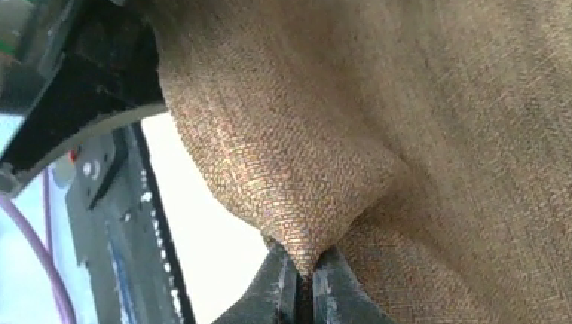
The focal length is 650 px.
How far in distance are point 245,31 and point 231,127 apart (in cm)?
2.7

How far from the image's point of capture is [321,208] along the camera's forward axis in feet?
0.43

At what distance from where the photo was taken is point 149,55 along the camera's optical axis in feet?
0.79

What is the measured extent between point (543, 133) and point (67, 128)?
5.85 inches

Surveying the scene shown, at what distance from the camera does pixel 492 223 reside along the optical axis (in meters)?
0.17

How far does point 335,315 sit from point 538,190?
0.09 metres

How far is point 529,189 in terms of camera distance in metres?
0.17

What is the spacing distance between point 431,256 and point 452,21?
0.07m

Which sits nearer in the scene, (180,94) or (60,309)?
(180,94)

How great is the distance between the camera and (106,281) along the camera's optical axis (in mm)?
447

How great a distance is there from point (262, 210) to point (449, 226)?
0.06m

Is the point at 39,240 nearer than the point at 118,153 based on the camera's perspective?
No

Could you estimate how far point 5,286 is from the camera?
65.8 cm

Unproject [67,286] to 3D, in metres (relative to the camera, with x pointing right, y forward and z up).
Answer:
(-0.175, 0.519, -0.100)

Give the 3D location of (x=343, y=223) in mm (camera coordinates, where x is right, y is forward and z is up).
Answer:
(12, 136, -13)

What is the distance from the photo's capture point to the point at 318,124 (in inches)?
5.68

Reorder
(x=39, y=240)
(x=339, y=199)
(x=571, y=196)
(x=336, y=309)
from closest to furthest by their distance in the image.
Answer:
(x=336, y=309), (x=339, y=199), (x=571, y=196), (x=39, y=240)

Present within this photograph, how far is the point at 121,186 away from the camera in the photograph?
44.1cm

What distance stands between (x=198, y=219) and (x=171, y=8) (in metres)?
0.21

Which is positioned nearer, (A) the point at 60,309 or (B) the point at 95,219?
(B) the point at 95,219

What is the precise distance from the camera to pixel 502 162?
0.560 feet

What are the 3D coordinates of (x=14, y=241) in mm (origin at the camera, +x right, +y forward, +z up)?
(-268, 644, -79)

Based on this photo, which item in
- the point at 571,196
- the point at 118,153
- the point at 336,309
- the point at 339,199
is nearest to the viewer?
the point at 336,309
